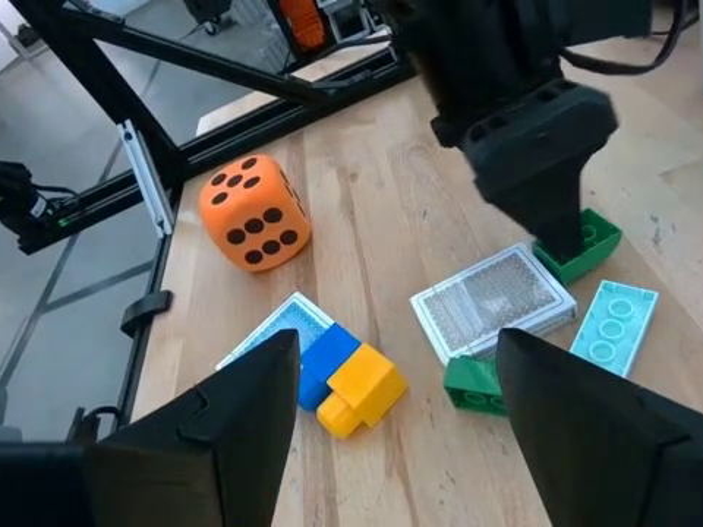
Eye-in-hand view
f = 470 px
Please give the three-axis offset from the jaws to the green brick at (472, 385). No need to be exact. right 6 centimetres, down 10 centimetres, forward 13 centimetres
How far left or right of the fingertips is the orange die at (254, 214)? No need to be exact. left 10 centimetres
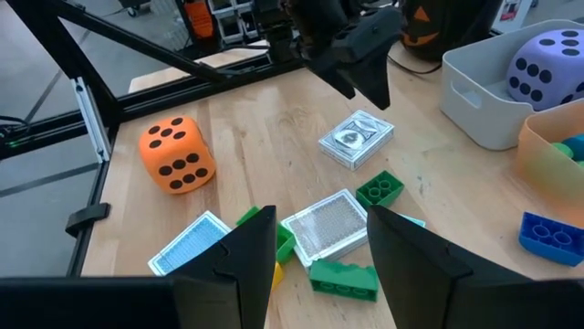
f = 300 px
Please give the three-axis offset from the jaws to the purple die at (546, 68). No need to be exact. right 30 centimetres, up 4 centimetres, forward 29 centimetres
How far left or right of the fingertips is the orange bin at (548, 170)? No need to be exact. right 25 centimetres
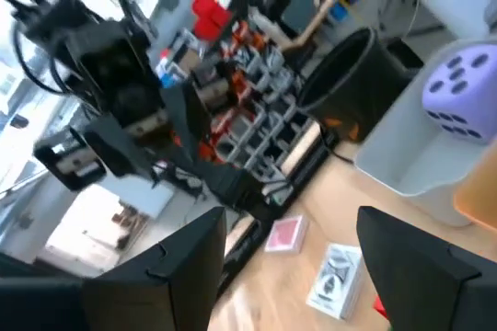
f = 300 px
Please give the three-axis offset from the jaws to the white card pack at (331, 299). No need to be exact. right 8 centimetres, down 23 centimetres, forward 19 centimetres
